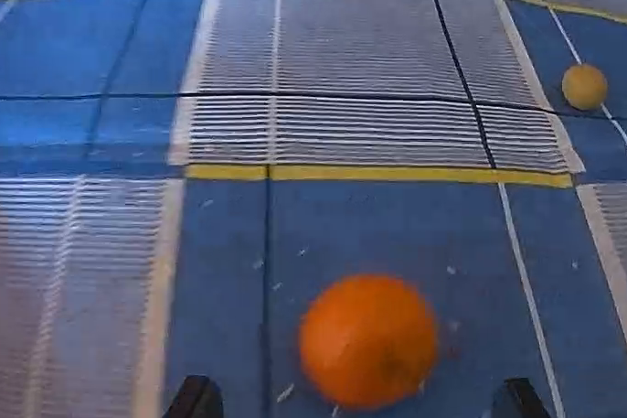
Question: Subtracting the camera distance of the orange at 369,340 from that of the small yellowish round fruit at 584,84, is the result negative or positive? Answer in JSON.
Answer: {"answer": "positive"}

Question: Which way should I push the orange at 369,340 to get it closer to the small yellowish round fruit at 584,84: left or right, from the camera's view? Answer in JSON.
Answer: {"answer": "right"}

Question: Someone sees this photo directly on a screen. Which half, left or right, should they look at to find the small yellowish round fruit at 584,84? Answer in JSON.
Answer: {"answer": "right"}

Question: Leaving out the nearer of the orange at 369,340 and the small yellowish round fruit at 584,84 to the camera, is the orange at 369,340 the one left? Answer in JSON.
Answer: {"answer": "no"}

